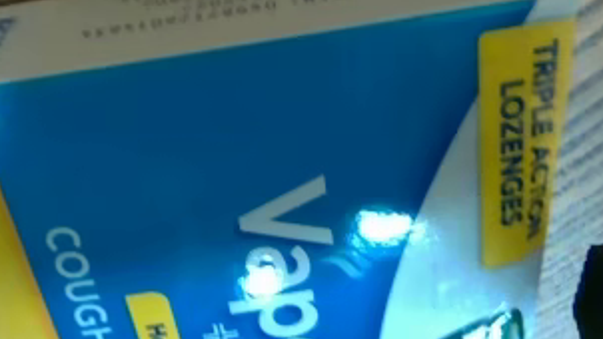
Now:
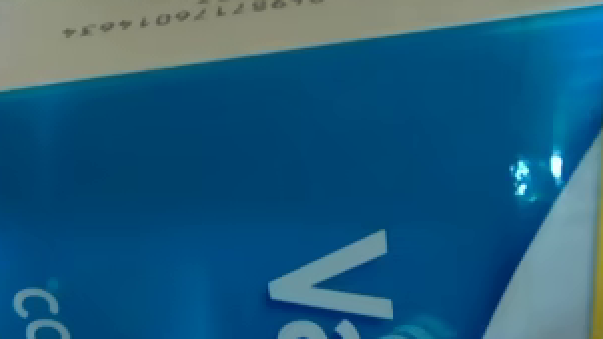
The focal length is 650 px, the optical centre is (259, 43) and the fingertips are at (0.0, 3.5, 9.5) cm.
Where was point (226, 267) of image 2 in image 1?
[202, 202]
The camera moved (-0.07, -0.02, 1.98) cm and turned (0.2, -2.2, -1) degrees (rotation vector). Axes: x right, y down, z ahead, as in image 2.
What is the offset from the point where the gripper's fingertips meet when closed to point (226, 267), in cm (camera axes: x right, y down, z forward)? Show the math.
Same point in image 1: (202, 202)
Lens distortion: small
With the camera's turn undone = (202, 202) rotated by (-0.2, 2.2, 1) degrees = (224, 203)
Shift in y = 203 - 267 = -64 px
Pixels from centre = 203 - 43 = 160 px
Depth = (focal length × move down - pixels from centre × move ahead) / shift = (650 × (-0.02) - 160 × 1.98) / (-64) = (-13 - 316.8) / (-64) = -329.8 / (-64) = 5.2 cm
Right of the camera = (x - centre x) × depth / focal length = (226 - 259) × 5.2 / 650 = -0.3 cm
Down from the camera = (y - centre y) × depth / focal length = (267 - 43) × 5.2 / 650 = 1.8 cm
From the fingertips = (right, down, depth) - fingertips = (-0.3, 1.8, 5.2) - (0.0, 3.5, 9.5) = (-0.3, -1.7, -4.3) cm
Between the fingers? no
